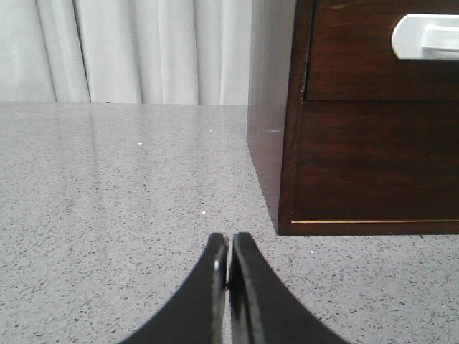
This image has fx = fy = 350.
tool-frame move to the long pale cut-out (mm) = 137 to the right, then 64 up, then 157 forward
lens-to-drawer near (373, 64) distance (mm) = 256
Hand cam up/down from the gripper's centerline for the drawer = up
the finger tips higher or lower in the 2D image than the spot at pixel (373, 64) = lower
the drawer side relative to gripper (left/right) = right
